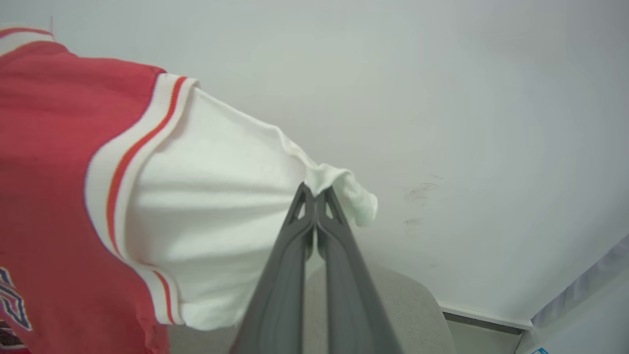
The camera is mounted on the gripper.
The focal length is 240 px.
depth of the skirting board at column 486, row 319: 77.5 cm.
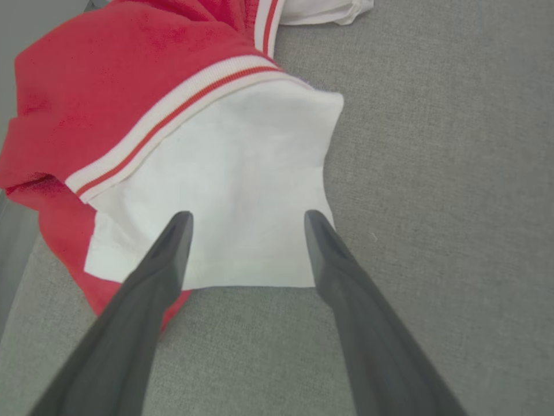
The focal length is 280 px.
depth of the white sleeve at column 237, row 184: 15.4 cm.
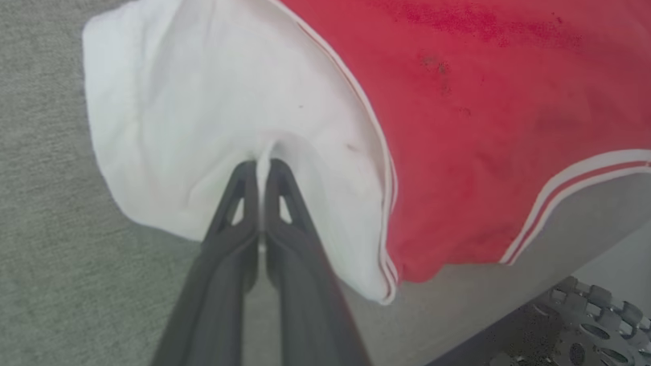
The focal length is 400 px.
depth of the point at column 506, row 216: 20.6 cm.
